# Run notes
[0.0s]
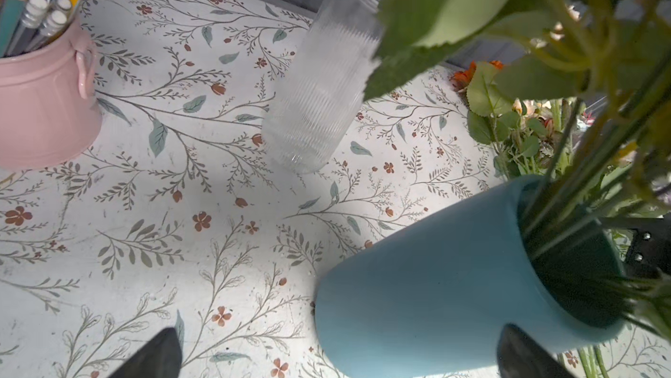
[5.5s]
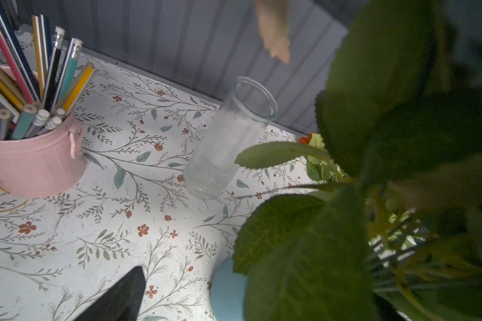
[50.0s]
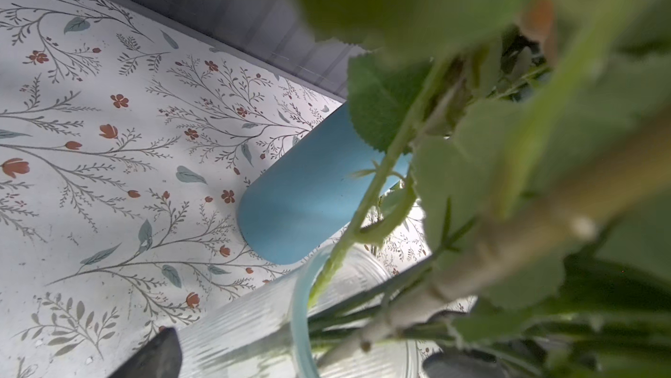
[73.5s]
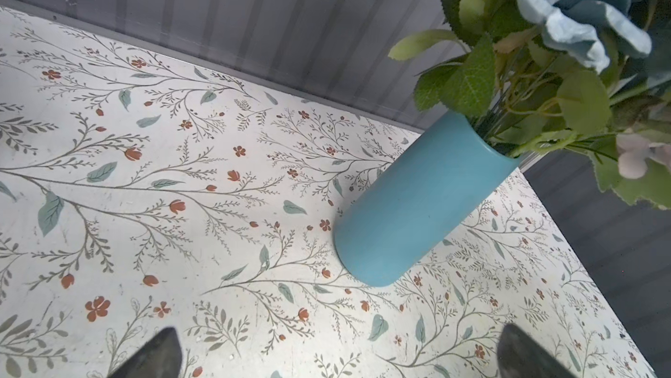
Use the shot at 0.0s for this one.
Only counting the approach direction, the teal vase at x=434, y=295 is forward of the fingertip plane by 58 millimetres.
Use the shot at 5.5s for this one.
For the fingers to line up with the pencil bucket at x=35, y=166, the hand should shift 217 millimetres left.
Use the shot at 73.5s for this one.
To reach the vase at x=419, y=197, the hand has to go right.
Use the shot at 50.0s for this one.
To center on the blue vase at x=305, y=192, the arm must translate left.
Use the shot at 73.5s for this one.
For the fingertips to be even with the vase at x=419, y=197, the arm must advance 188 millimetres.
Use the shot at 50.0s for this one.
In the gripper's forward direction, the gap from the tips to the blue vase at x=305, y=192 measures 184 millimetres.
